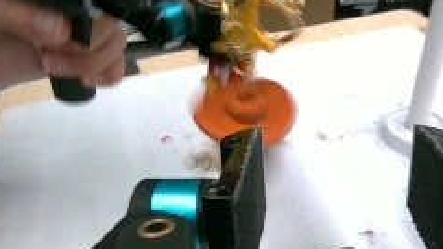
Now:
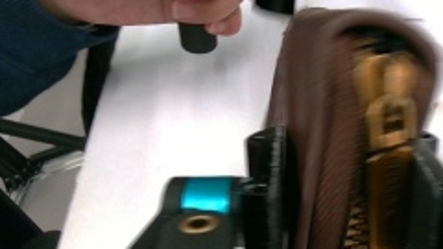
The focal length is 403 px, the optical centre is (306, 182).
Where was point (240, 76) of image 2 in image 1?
hidden
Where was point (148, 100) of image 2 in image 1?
[49, 229]
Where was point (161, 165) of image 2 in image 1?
out of view
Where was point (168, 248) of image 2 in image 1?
on the gripper
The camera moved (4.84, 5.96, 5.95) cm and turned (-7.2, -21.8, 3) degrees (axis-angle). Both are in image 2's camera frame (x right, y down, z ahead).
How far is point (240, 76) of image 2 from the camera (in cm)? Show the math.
Match in image 1: hidden, so can't triangulate
Depth by eye: about 26.9 cm
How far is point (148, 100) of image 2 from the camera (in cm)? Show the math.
Match in image 1: (49, 229)
Lens distortion: small
With the camera's turn undone = (49, 229) rotated by (7.2, 21.8, -3) degrees = (232, 182)
Disparity in x = 232 - 148 = 84 px
Pixels from centre = 232 - 306 = -74 px
Depth = (focal length * move right - pixels from centre * move ahead) / disparity = (403 * 4.84 - (-74) * 5.95) / 84 = (1950.52 - (-440.3)) / 84 = 2390.82 / 84 = 28.5 cm
